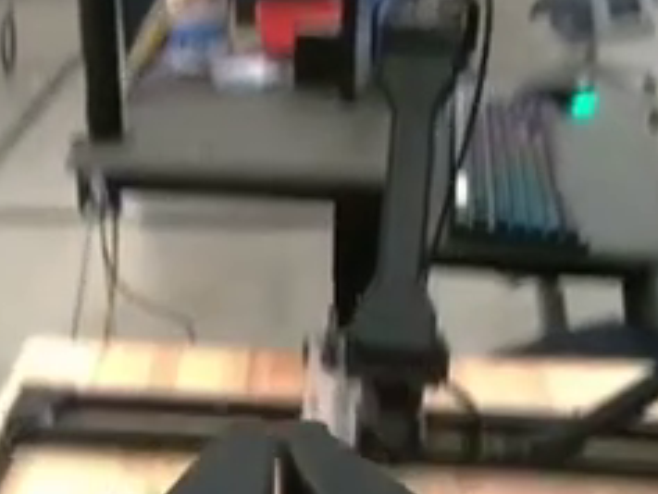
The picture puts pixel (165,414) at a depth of 88.5cm.
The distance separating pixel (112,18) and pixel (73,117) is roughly 292.0cm.
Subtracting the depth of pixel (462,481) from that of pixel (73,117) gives 303.6cm.
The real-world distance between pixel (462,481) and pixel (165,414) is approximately 29.2cm.
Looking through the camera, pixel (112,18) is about 108.4cm away.
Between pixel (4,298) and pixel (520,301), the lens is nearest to pixel (520,301).
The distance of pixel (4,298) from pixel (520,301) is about 146.6cm.
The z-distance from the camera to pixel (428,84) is 78.0cm.
